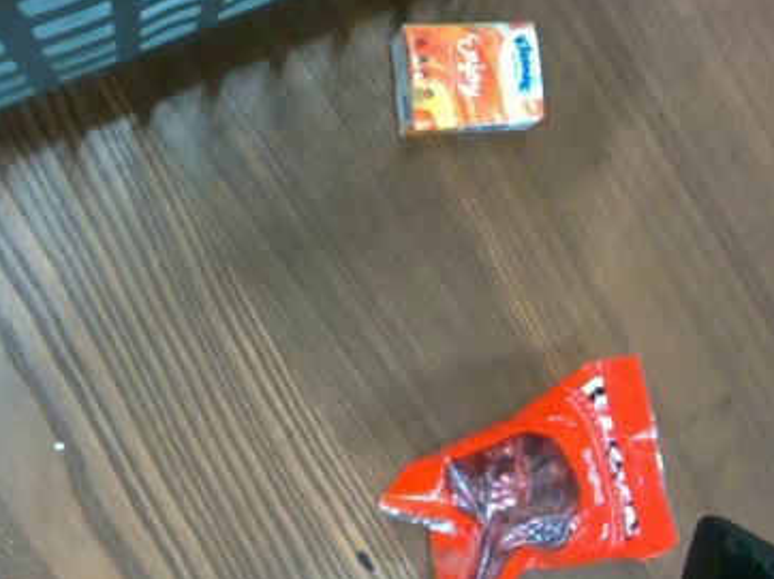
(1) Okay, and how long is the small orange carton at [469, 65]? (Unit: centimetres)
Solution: It comes to about 7.7 cm.
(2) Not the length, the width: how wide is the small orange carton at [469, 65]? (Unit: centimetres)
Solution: About 5.5 cm, judging by the image.
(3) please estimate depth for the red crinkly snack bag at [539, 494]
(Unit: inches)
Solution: Somewhere near 13.6 in.
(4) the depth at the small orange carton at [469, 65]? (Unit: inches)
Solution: 13.8 in, roughly.
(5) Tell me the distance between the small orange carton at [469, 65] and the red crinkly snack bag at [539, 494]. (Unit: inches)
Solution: About 8.6 in, straight-line.
